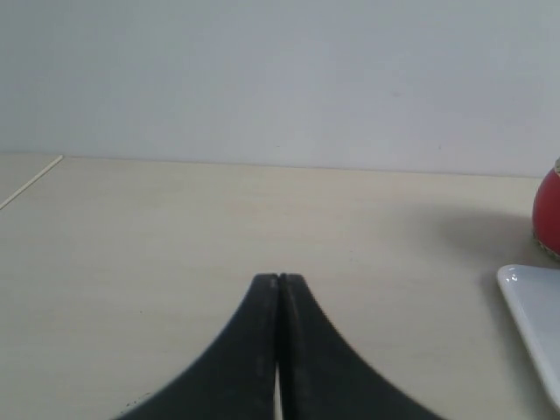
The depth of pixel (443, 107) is 24.9 in.
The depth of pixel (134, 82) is 25.0 in.
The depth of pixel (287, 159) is 27.0 in.
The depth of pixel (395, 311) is 16.0 in.
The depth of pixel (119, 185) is 24.4 in.
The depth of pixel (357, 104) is 25.1 in.
